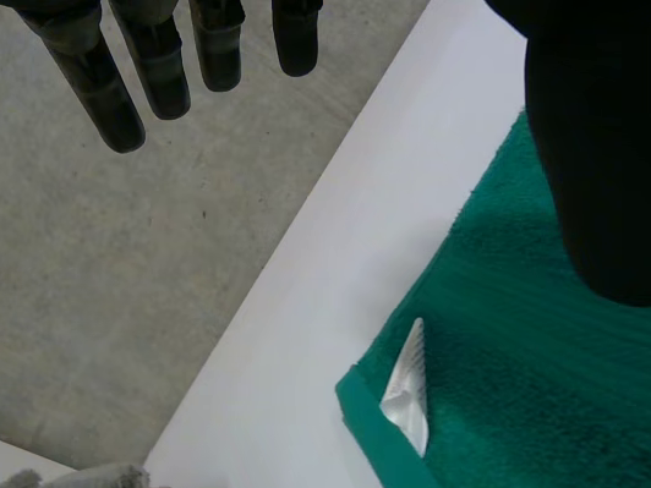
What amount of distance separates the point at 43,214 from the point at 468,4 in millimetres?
513

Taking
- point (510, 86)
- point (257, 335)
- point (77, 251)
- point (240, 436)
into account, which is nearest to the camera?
point (510, 86)

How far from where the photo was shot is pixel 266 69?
594 millimetres

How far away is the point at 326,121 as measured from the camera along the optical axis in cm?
62.4

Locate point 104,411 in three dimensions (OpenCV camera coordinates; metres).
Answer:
(-0.281, 0.214, 0.595)

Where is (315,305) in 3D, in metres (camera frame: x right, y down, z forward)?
(-0.009, 0.049, 0.387)

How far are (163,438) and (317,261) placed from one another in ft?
1.120

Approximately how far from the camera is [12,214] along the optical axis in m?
0.535

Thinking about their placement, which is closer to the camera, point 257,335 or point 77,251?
point 257,335

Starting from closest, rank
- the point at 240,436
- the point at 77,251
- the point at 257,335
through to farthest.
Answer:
the point at 240,436 → the point at 257,335 → the point at 77,251

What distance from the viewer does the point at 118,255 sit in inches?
22.61

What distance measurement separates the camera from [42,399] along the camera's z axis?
22.53 inches

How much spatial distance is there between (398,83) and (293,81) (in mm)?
139

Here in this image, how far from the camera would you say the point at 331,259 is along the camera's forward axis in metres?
0.410

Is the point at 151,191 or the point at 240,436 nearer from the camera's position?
the point at 240,436

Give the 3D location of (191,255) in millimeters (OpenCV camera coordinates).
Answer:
(-169, 14, 599)

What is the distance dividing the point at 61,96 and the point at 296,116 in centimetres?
27.3

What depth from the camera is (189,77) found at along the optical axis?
568mm

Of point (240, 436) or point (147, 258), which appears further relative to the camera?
point (147, 258)

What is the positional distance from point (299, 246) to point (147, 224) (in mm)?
196

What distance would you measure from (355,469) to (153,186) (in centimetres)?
44.9

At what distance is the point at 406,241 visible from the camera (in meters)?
0.310

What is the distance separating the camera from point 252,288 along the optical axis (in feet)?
2.043
